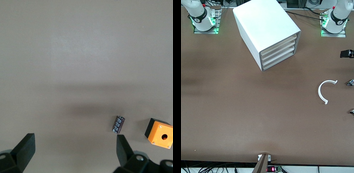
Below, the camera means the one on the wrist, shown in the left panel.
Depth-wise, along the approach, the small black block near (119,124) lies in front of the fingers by 34.2 cm.
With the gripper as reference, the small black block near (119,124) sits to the right.
